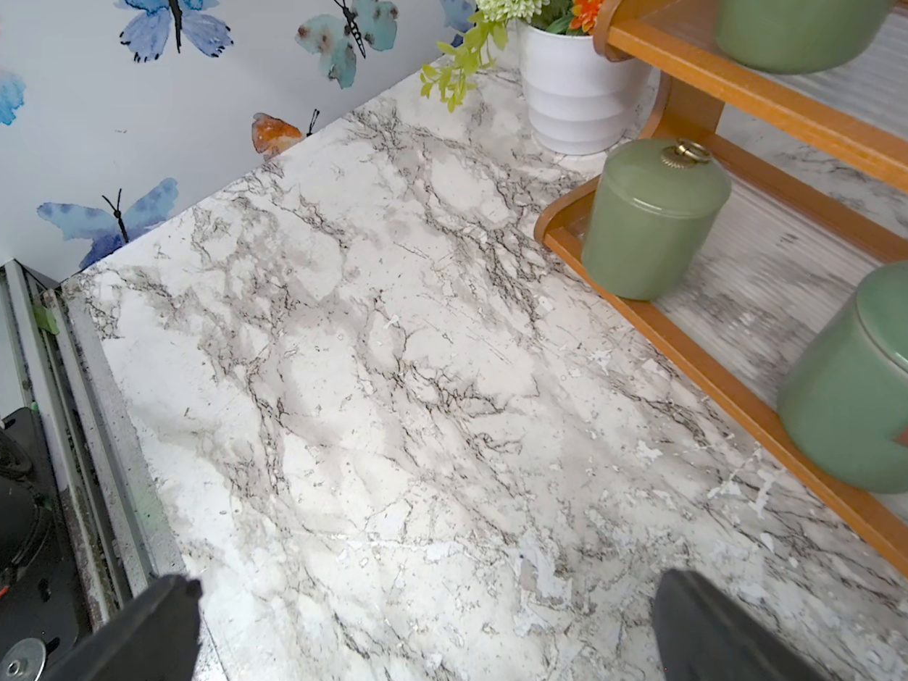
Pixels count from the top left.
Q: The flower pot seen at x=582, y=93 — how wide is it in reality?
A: I'd estimate 4.0 inches.
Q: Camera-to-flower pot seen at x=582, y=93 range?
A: Its depth is about 15.6 inches.
